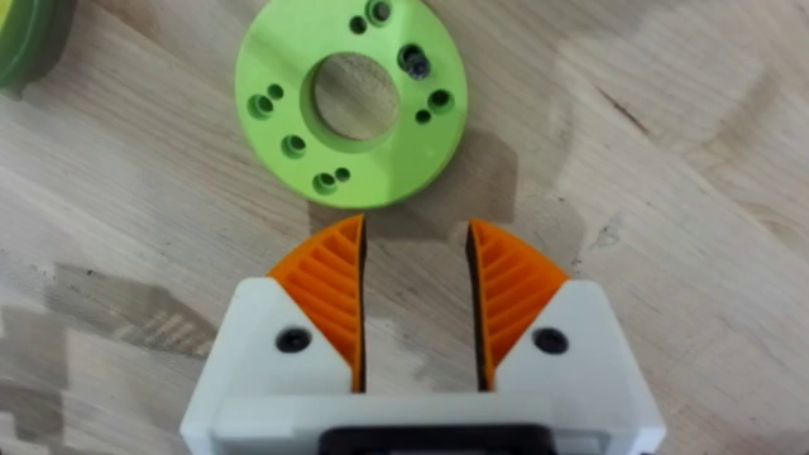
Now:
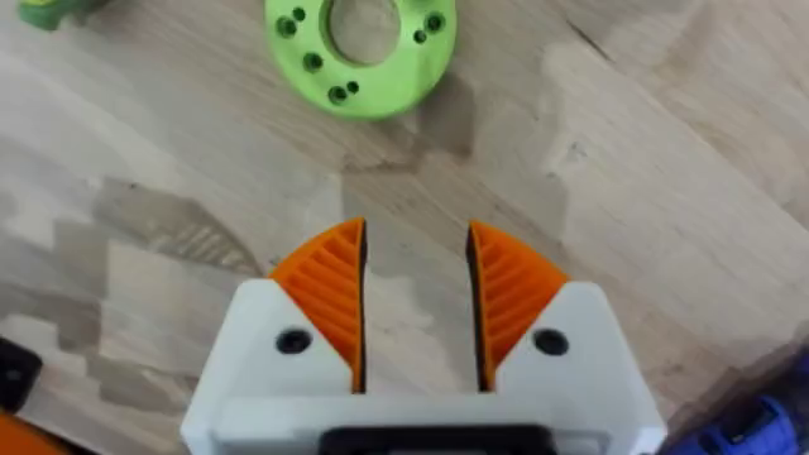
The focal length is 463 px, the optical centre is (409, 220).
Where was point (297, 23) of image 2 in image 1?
[274, 101]
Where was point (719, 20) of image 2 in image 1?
[785, 89]
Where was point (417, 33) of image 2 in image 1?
[420, 113]
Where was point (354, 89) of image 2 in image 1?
[344, 176]
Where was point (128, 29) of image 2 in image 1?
[74, 102]
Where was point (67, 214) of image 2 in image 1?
[16, 301]
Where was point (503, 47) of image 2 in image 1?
[523, 120]
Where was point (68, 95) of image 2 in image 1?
[8, 175]
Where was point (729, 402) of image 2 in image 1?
out of view
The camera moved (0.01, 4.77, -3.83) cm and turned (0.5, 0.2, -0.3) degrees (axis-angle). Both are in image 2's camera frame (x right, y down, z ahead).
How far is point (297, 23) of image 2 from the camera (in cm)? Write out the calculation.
In image 1: (274, 101)
Lens distortion: small
Without the rotation = (274, 101) rotated by (-0.5, -0.2, 0.3) degrees = (273, 104)
Parallax in y = 104 − 23 = 81 px
Pixels from centre = 104 − 220 = -116 px
Depth = (focal length × move down − pixels from centre × move ahead) ÷ parallax = (463 × 4.77 − (-116) × (-3.83)) ÷ 81 = (2208.51 − 444.28) ÷ 81 = 1764.23 ÷ 81 = 21.8 cm
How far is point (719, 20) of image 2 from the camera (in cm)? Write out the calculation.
In image 1: (785, 89)
Lens distortion: small
Without the rotation = (785, 89) rotated by (-0.5, -0.2, 0.3) degrees = (782, 96)
Parallax in y = 96 − 20 = 76 px
Pixels from centre = 96 − 220 = -124 px
Depth = (focal length × move down − pixels from centre × move ahead) ÷ parallax = (463 × 4.77 − (-124) × (-3.83)) ÷ 76 = (2208.51 − 474.92) ÷ 76 = 1733.59 ÷ 76 = 22.8 cm
